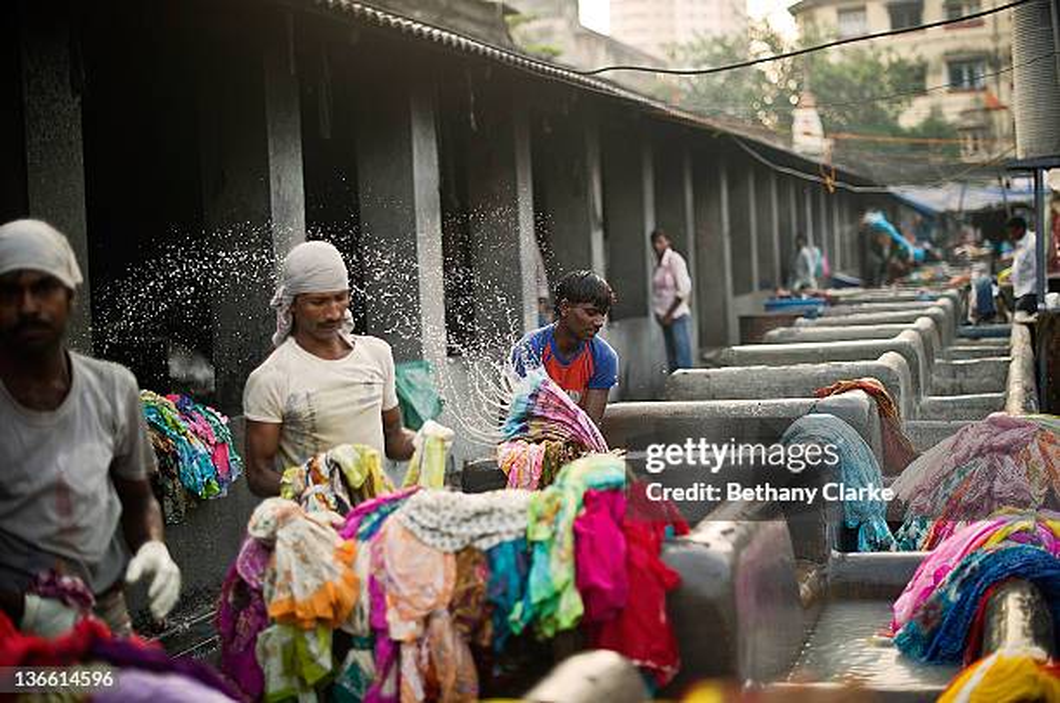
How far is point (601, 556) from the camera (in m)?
4.301
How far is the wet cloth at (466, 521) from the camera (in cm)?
444.5
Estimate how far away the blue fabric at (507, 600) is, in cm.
436.3
